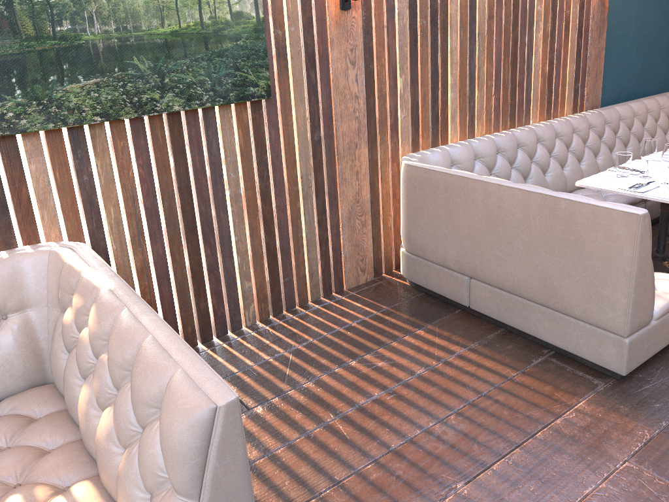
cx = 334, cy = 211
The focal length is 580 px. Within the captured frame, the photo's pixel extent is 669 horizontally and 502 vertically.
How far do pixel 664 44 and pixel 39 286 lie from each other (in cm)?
603

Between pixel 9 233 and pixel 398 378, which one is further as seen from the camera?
pixel 398 378

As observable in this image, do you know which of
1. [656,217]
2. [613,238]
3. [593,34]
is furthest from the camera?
[593,34]

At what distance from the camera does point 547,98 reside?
481 cm

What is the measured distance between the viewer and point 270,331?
345cm

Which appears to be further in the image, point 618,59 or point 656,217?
point 618,59

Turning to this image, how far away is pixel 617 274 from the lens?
264 centimetres

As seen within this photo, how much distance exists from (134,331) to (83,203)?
123 cm

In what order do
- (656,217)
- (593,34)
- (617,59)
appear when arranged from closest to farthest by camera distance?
(656,217) → (593,34) → (617,59)

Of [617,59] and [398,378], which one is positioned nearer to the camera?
[398,378]

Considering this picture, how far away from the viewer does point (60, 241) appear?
9.09 ft

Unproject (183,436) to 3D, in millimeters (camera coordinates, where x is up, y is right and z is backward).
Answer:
(-546, -367, -1407)

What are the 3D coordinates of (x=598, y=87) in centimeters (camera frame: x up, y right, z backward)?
(112, 238, -521)

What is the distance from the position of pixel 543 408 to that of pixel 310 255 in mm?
1646

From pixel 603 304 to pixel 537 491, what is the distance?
0.97 metres

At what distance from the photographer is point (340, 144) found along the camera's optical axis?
3.63 metres

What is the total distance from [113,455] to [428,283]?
2317 mm

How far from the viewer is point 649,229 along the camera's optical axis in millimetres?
2575

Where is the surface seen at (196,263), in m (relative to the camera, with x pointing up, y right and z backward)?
(-0.28, -0.77, -3.22)

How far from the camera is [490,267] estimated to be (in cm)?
324

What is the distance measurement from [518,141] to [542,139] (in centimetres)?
27

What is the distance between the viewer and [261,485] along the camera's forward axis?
90.1 inches

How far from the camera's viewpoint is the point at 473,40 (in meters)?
4.14
